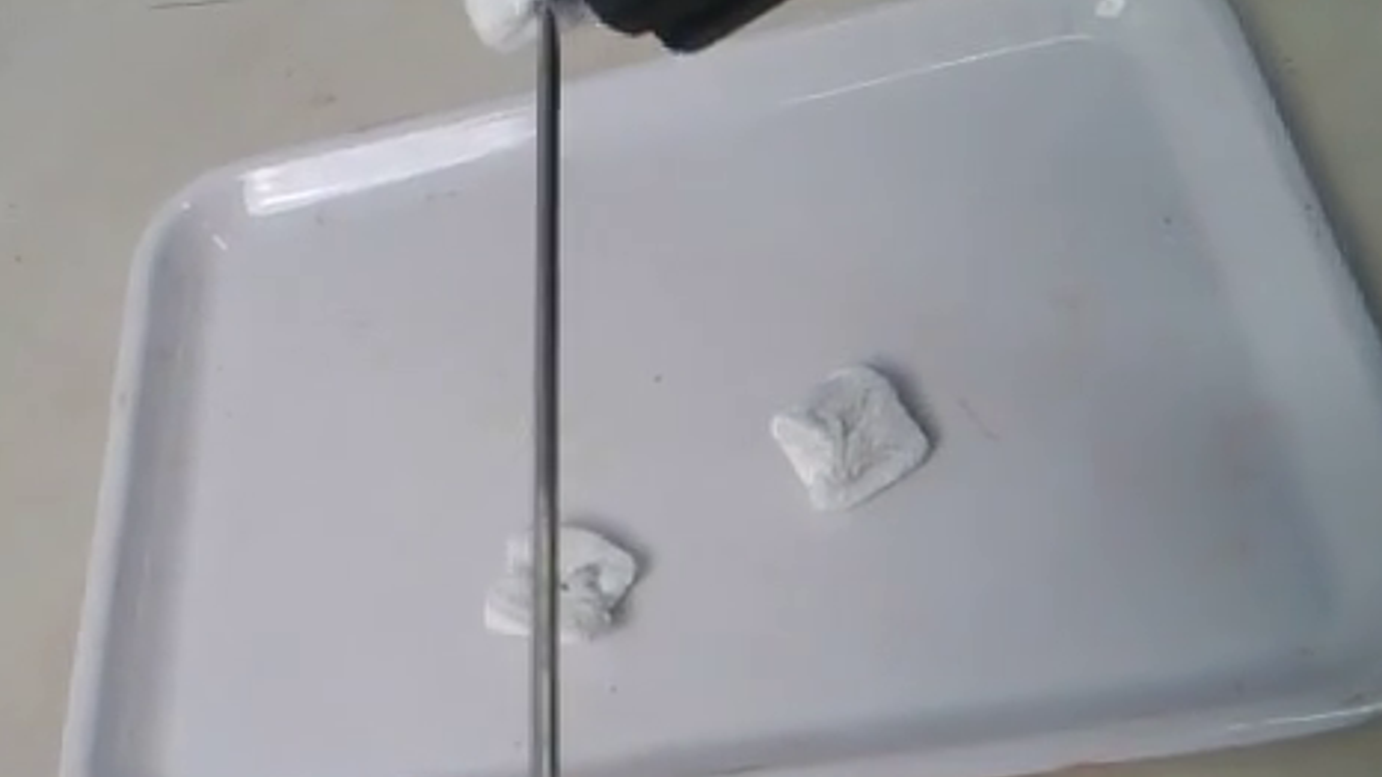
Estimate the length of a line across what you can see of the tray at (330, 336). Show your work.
Physical span ≈ 26.0 cm
Edge pixels: (98, 508), (1371, 321)
Span in pixels = √((1371 - 98)² + (508 - 321)²) = 1287 px
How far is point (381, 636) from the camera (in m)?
0.30
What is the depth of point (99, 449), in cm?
35.0
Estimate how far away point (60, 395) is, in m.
0.36
